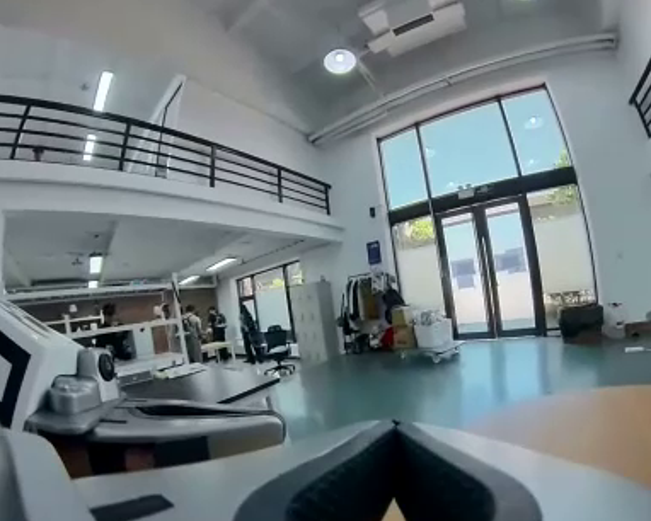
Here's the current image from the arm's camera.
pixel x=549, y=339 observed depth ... 2.6 metres
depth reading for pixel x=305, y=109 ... 5.3 metres
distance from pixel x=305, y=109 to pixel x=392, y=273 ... 3.9 metres
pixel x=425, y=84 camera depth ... 3.8 metres
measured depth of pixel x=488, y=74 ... 3.4 metres
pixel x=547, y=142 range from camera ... 3.0 metres
